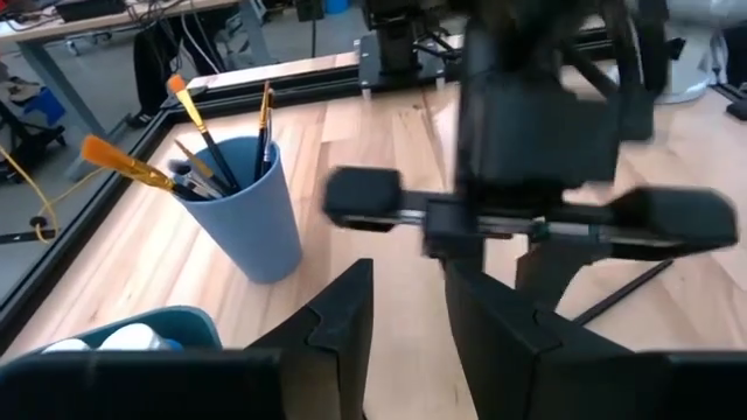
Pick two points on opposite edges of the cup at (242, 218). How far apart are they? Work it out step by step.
Actual size ≈ 6.9 cm
Opposite edges: (217, 242), (285, 180)
Size in the image = √((285 - 217)² + (242 - 180)²) = 92 px
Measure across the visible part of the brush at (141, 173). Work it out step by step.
Actual size ≈ 7.2 cm
Opposite edges: (83, 144), (195, 200)
Size in the image = √((195 - 83)² + (200 - 144)²) = 125 px
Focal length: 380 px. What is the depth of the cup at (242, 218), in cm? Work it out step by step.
Distance = focal length × actual size / size in the image = 380 × 6.9 / 92 = 28.5 cm
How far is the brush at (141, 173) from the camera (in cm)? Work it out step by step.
Distance = focal length × actual size / size in the image = 380 × 7.2 / 125 = 21.9 cm
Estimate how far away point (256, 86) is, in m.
0.61
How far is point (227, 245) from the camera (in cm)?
28.8
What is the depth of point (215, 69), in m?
2.12
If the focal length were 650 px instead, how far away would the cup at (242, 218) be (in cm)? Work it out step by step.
Distance = focal length × actual size / size in the image = 650 × 6.9 / 92 = 48.8 cm
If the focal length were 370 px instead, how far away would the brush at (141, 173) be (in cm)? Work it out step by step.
Distance = focal length × actual size / size in the image = 370 × 7.2 / 125 = 21.3 cm
